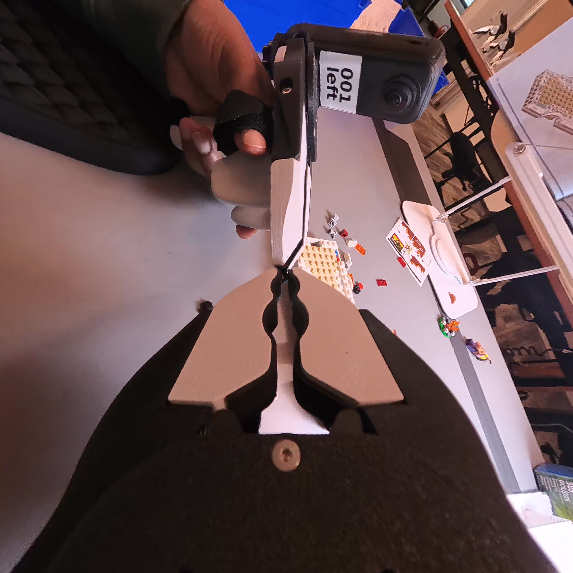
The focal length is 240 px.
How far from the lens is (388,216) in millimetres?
399

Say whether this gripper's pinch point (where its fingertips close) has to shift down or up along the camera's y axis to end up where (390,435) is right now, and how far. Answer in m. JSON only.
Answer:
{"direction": "down", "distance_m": 0.043}

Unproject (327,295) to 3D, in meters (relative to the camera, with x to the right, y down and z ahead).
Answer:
(0.018, 0.004, 0.104)

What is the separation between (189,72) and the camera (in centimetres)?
17.1

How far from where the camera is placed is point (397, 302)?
334mm

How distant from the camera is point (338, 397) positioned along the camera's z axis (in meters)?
0.065

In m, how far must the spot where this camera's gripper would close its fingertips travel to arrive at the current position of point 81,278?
0.127

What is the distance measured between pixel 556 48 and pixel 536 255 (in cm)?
134.9

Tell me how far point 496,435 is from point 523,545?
46.6 centimetres

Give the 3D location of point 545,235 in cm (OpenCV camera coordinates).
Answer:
(34.4, -6.7, 32.0)

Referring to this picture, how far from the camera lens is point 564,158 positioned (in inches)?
11.60

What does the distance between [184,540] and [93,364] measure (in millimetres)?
138

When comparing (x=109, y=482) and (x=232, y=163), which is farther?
(x=232, y=163)

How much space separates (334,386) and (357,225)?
308mm

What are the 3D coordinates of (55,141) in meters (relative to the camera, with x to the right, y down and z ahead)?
(-0.150, -0.095, 0.157)

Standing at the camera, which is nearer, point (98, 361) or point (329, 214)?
point (98, 361)

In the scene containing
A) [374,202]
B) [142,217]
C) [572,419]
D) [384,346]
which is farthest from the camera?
[572,419]

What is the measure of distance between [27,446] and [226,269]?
148 mm

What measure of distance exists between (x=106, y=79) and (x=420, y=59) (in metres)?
0.217

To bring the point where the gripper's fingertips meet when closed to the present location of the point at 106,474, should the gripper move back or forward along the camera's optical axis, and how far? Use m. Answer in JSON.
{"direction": "back", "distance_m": 0.094}

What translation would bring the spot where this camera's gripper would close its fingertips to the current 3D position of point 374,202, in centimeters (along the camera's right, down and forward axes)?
(14.2, -12.6, 24.2)

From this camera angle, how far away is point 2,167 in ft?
0.474

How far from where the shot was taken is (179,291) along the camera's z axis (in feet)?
0.586

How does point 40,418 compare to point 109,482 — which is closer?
point 109,482

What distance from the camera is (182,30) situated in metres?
0.162

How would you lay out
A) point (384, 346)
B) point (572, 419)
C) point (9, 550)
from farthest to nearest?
point (572, 419), point (9, 550), point (384, 346)

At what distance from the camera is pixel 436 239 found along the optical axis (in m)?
0.456
